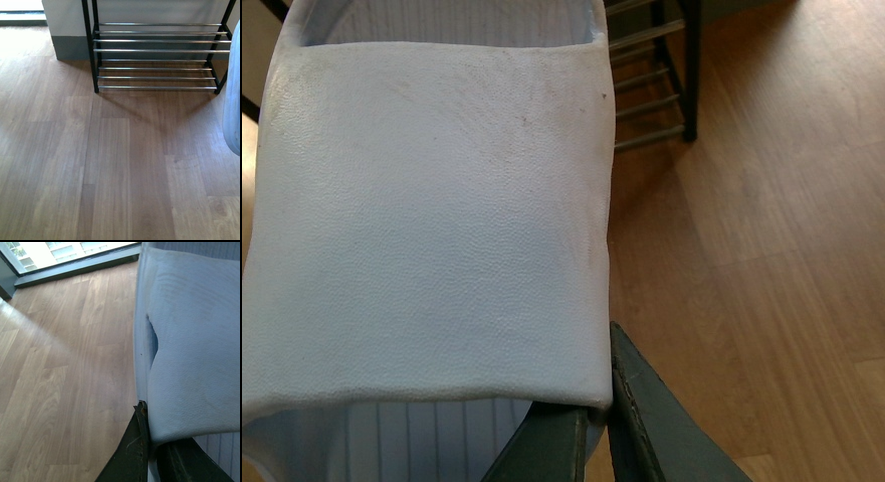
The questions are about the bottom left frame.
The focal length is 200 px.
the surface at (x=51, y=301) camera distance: 1011 mm
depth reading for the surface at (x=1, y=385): 789 mm
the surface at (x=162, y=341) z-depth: 79 mm
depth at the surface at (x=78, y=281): 1045 mm
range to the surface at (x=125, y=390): 589 mm
